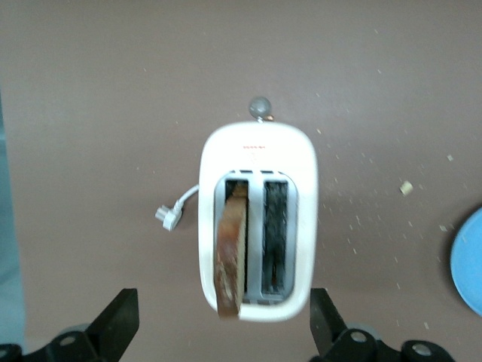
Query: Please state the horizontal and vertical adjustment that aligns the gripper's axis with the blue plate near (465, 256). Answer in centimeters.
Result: The gripper should go 34.2 centimeters right and 6.9 centimeters down.
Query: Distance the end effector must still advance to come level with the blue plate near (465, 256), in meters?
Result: Around 0.264 meters to go.
